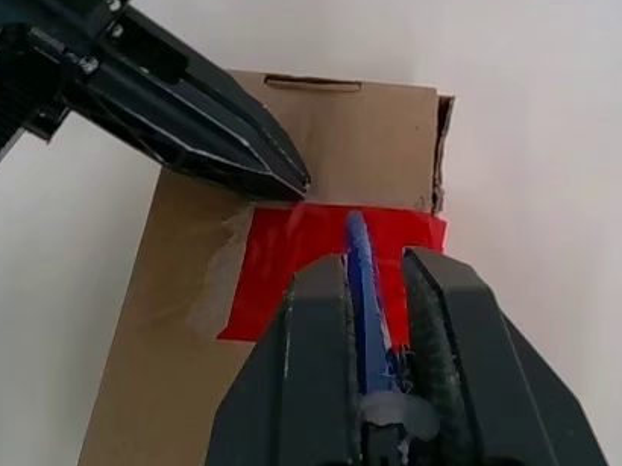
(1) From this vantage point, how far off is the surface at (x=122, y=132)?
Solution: Somewhere near 7 in.
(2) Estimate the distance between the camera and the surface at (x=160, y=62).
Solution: It's 6 in away.
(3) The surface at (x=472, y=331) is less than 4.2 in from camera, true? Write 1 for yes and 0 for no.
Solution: 1
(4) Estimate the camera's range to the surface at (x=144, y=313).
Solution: The surface at (x=144, y=313) sits about 7 in away.
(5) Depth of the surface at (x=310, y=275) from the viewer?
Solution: The depth is 3 in.
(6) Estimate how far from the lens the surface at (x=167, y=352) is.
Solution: About 7 in from the camera.
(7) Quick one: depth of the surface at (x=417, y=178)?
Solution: It's roughly 7 in from the lens.
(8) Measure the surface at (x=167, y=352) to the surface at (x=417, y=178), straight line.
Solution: Around 4 in, point to point.
